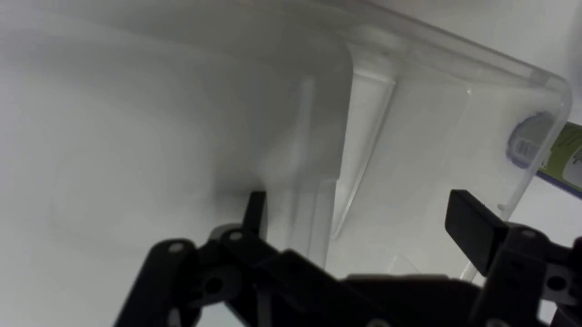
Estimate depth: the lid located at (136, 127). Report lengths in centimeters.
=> 13.6 centimeters
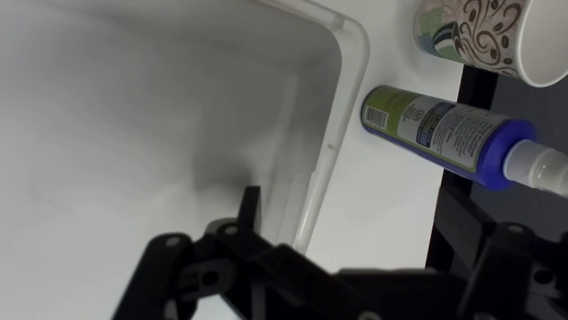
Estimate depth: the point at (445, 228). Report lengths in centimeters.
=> 15.0 centimeters
